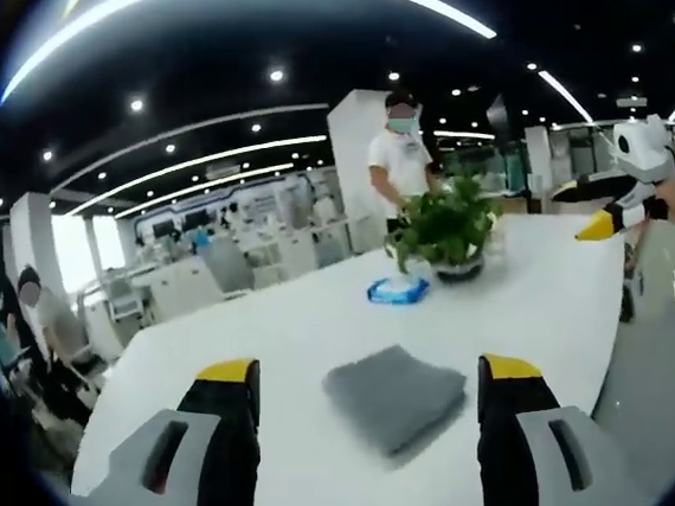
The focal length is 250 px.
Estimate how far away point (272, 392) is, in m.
0.42
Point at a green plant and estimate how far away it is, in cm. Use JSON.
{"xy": [447, 221], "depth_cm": 69.4}
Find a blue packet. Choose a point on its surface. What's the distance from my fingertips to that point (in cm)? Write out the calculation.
Where the fingertips would meet: at (358, 350), depth ≈ 12.4 cm
Blue packet: at (403, 290), depth ≈ 71.4 cm
Ahead = object depth - fingertip depth = 71.4 - 12.4 = 59.0 cm
Right of the fingertips ≈ 11.6 cm
Down from the fingertips ≈ 5.8 cm
Distance = √(ahead² + right² + down²) = √(59.0² + 11.6² + 5.8²) = 60.4 cm
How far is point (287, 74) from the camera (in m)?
2.68
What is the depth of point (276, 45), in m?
2.04
